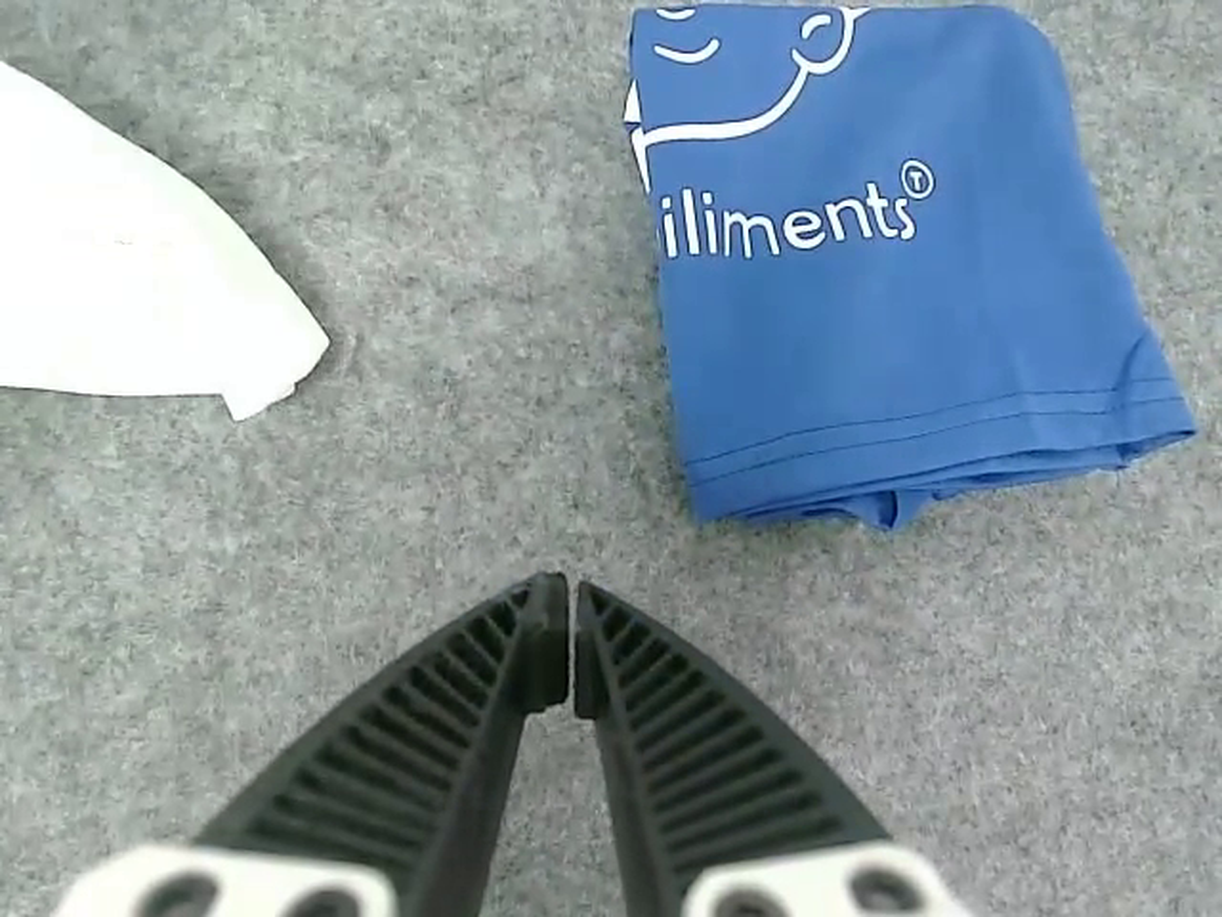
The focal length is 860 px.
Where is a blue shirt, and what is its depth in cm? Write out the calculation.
Position in the image: (905, 325)
Endpoints: (660, 286), (1099, 214)
Apparent span = √((1099 - 660)² + (286 - 214)²) = 445 px
True span ≈ 14.2 cm
Distance from the camera = focal length · true span / apparent span = 860 · 14.2 / 445 = 27.4 cm
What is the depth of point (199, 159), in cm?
25.7
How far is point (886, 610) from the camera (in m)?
0.260
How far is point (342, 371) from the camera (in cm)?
24.9
